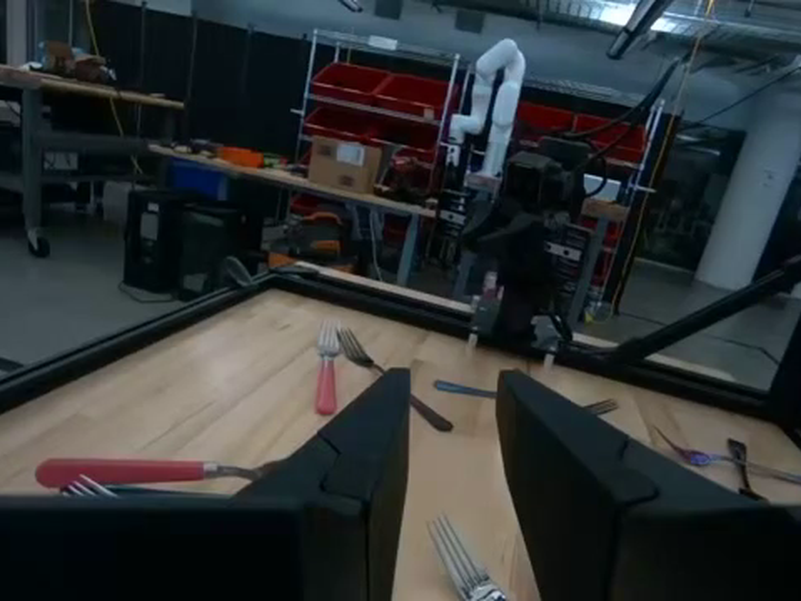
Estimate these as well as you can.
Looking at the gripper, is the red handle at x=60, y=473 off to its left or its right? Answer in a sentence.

Relative to the gripper, the red handle at x=60, y=473 is on the left.

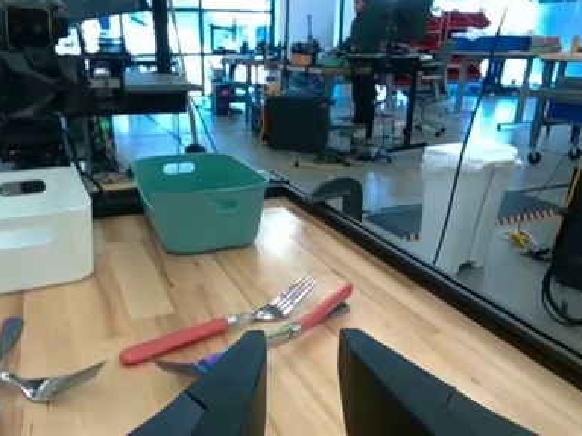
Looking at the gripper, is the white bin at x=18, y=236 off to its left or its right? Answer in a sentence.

Relative to the gripper, the white bin at x=18, y=236 is on the left.

